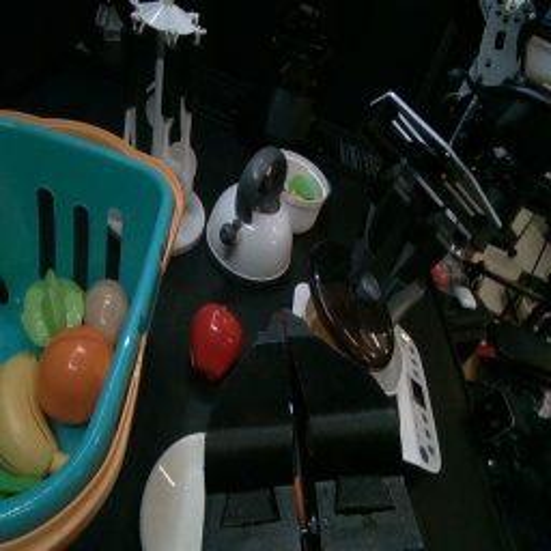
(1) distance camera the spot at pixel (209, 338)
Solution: roughly 36.3 centimeters
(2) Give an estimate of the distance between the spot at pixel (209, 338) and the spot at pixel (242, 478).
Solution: roughly 30.6 centimeters
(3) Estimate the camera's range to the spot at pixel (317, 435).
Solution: roughly 6.5 centimeters
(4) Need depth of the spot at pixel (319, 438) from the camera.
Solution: roughly 6.5 centimeters
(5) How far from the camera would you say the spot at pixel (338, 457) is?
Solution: roughly 6.6 centimeters
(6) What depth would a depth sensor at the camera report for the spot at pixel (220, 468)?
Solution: roughly 6.4 centimeters
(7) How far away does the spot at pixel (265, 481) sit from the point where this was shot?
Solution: roughly 6.5 centimeters
